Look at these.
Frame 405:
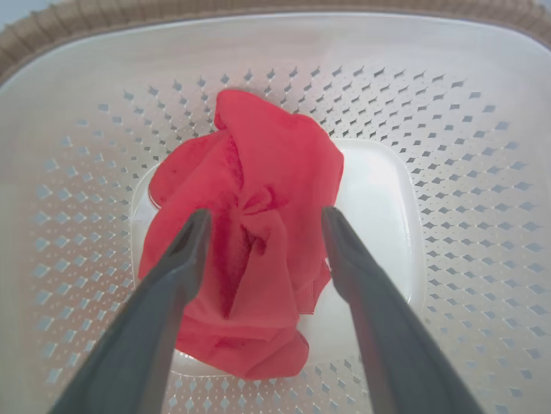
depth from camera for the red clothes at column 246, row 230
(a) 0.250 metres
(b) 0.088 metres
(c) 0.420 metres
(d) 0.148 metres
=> (d)
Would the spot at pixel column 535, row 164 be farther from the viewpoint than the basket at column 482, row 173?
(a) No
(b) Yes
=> (a)
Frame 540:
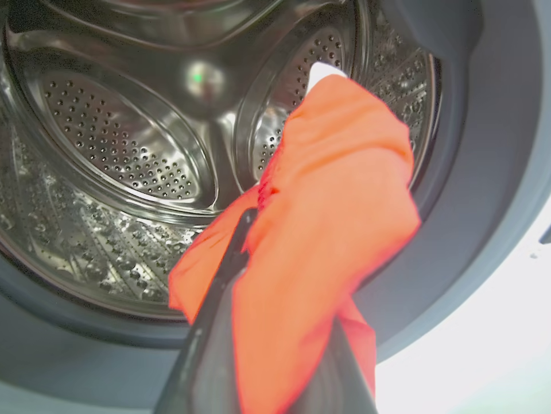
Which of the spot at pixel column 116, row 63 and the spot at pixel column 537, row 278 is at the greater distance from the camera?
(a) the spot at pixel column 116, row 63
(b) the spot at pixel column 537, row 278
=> (a)
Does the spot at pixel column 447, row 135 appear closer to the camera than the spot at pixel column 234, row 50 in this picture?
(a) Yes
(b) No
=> (a)
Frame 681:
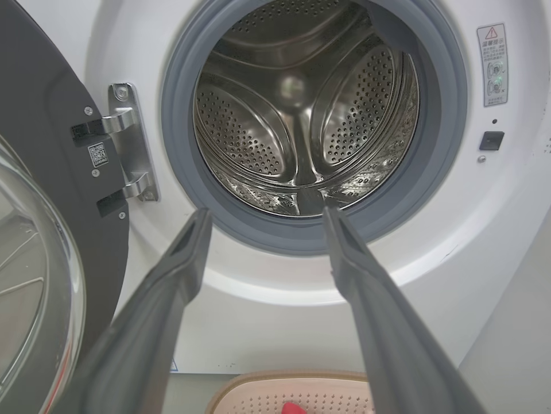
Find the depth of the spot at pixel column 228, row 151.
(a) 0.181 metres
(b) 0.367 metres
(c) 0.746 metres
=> (c)
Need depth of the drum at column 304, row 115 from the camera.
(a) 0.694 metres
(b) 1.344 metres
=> (a)
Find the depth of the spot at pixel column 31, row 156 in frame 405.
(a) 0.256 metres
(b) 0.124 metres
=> (b)
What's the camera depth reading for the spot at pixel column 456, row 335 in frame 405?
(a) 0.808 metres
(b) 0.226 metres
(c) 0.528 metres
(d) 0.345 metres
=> (b)
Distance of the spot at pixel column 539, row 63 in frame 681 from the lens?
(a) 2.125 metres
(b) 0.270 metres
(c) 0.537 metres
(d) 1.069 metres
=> (b)
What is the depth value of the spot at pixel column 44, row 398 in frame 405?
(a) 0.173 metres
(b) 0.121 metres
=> (b)
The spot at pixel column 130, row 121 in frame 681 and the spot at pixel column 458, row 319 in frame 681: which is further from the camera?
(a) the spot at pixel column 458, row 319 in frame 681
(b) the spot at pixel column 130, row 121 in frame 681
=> (a)
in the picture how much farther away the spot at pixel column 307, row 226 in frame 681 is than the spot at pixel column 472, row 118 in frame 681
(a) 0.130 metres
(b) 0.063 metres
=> (a)
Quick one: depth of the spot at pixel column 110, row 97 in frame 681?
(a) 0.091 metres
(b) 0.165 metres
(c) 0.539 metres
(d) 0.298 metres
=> (d)
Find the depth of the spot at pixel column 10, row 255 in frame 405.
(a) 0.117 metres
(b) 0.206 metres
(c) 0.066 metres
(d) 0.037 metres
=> (a)
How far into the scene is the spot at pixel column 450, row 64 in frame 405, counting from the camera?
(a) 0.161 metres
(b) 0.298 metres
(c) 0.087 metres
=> (a)
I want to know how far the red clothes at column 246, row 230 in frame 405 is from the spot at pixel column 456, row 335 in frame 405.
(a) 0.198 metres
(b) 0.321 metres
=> (a)
